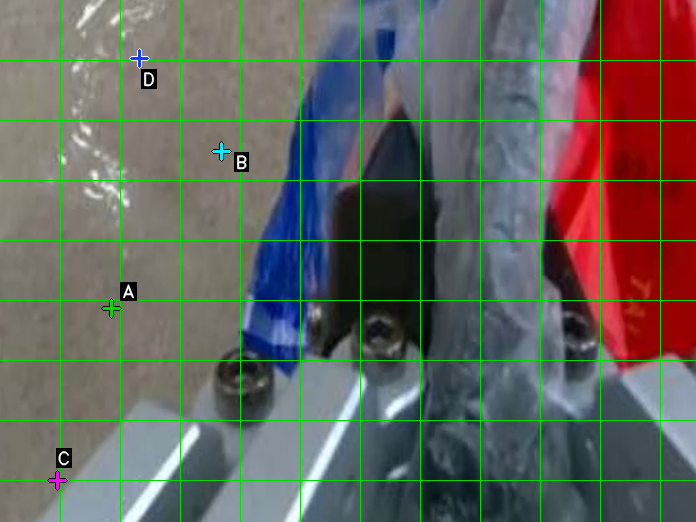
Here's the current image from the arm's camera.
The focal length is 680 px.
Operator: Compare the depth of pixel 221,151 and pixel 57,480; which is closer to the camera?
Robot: Pixel 57,480 is closer to the camera.
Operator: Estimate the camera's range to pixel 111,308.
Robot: That's 420 millimetres.
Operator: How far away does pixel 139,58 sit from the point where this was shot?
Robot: Estimated at 464 millimetres.
